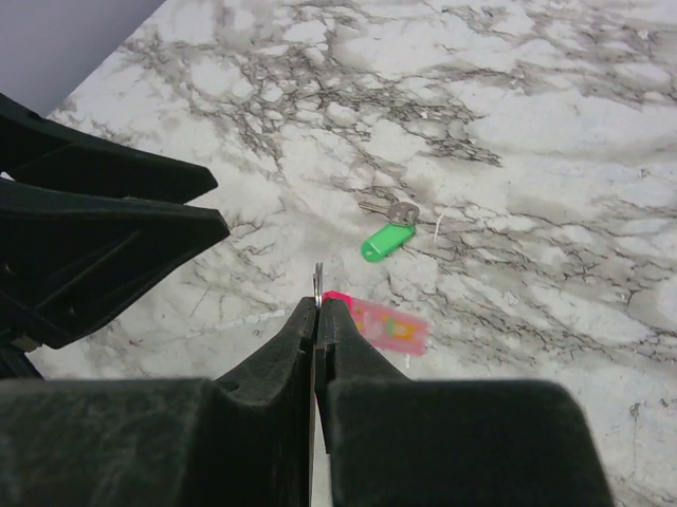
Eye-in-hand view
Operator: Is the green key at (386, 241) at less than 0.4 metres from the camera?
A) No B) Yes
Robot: B
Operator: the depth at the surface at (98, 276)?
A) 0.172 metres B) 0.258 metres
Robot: A
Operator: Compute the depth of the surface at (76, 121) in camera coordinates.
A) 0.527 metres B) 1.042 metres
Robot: A
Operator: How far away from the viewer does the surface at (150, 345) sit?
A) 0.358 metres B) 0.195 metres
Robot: A
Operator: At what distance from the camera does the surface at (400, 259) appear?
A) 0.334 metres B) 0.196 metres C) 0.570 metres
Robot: A
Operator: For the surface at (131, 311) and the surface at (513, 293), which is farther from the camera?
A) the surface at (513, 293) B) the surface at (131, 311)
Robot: B
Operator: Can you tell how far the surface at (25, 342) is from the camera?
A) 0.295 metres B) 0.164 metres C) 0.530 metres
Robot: B
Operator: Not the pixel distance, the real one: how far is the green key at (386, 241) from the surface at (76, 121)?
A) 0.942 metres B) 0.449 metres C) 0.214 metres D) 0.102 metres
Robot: B
